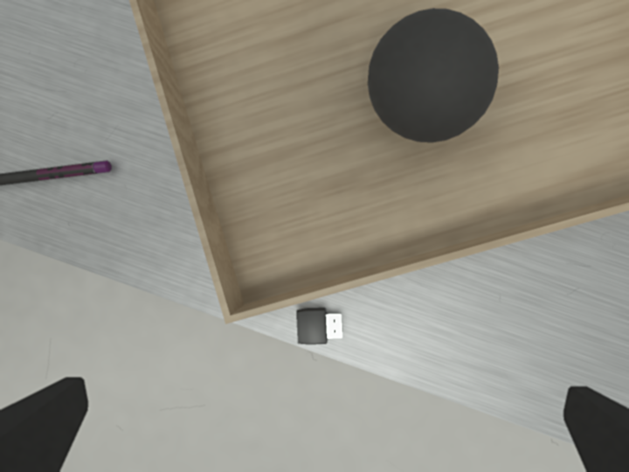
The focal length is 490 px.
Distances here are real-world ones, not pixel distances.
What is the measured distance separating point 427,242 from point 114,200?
19.1cm

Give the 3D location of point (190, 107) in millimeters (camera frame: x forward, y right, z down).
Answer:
(293, -74, -76)

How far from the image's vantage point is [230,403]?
30.2cm

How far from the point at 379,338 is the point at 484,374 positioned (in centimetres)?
6.4

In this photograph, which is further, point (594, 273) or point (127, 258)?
point (127, 258)

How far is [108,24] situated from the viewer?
29.8 cm

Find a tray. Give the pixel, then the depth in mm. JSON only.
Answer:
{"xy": [351, 182], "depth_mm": 287}

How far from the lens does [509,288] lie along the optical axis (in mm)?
285

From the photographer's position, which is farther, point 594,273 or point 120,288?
point 120,288

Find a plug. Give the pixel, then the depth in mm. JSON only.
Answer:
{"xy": [317, 326], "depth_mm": 287}

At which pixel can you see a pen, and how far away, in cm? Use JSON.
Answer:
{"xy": [55, 172], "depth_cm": 29.7}

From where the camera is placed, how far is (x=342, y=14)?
28.4 cm

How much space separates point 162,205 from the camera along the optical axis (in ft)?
0.983

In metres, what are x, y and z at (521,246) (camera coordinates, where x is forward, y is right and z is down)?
(0.284, 0.119, 0.006)

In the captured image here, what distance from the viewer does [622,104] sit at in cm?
27.3

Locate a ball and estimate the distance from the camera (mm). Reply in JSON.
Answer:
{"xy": [432, 75], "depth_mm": 219}

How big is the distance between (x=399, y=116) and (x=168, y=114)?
12.1cm

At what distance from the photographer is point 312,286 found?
285 millimetres

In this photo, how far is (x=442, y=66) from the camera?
0.218 m

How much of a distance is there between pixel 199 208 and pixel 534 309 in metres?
0.198
